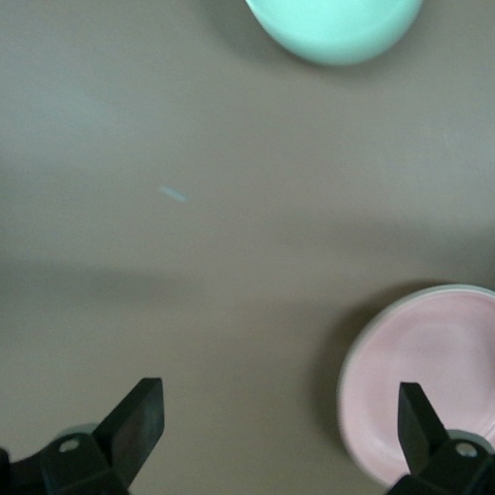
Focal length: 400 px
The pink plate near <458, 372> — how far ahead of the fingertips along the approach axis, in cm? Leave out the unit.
20.8
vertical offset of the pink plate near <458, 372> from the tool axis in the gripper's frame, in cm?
down by 7.1
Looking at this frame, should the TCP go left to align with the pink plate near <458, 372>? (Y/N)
N
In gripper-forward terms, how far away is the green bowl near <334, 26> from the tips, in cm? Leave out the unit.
15.9
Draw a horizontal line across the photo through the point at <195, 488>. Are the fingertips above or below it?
above
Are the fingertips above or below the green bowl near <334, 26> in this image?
below
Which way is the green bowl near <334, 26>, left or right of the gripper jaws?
right
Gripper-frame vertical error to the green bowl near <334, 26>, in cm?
up by 22.2
